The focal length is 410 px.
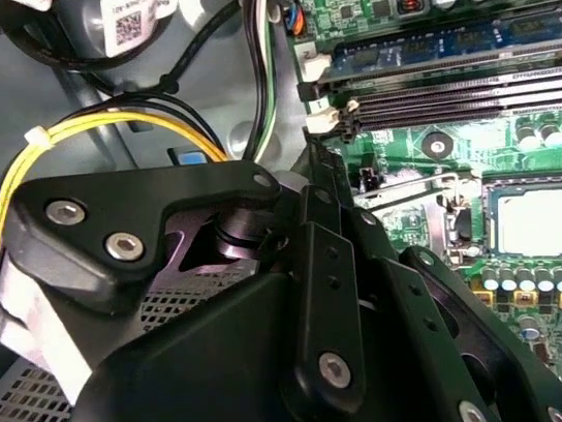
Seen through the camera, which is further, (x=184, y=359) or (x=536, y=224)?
(x=536, y=224)

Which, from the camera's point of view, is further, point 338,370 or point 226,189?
point 226,189

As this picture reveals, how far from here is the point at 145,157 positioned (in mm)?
222

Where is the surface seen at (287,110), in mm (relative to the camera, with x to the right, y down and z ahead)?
(3, -44, 177)

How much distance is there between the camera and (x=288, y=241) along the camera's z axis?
0.102m

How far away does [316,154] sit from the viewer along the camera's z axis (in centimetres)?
15.0

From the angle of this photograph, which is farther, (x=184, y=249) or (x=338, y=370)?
(x=184, y=249)

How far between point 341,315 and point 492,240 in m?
0.127

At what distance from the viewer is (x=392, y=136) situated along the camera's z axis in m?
0.163

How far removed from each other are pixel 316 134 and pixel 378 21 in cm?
4.5

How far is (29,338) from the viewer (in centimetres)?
7.9

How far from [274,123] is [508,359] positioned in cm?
13.0

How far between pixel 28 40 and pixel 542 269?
0.215 metres

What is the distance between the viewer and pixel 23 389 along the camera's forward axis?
13.7 centimetres

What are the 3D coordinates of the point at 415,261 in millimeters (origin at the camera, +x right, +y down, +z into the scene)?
(39, 14, 118)

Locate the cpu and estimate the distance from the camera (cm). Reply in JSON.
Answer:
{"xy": [543, 220], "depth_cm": 15.8}

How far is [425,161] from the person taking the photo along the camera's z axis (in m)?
0.165

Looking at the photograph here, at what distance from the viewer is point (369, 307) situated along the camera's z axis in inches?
3.78
